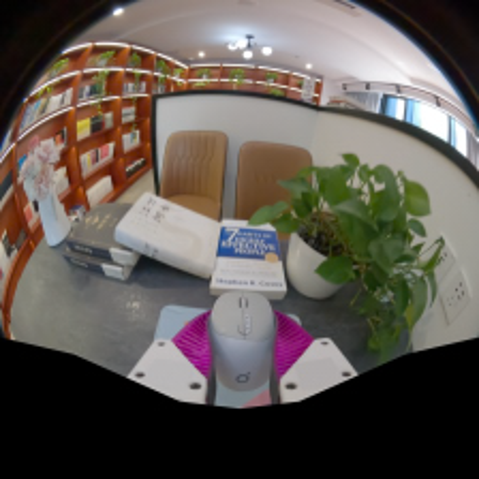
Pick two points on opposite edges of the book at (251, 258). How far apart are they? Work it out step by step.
Real size ≈ 13.3 cm
Endpoints: (216, 256), (280, 261)
Apparent size = sqrt((280 - 216)^2 + (261 - 256)^2) = 64 px
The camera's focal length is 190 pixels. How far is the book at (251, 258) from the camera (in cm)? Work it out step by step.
Distance from the camera = focal length * real size / apparent size = 190 * 13.3 / 64 = 39.5 cm
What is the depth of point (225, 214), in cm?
147.5
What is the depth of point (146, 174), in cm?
264.0
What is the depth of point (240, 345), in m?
0.104
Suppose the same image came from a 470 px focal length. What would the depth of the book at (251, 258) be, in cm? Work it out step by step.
Distance from the camera = focal length * real size / apparent size = 470 * 13.3 / 64 = 97.7 cm
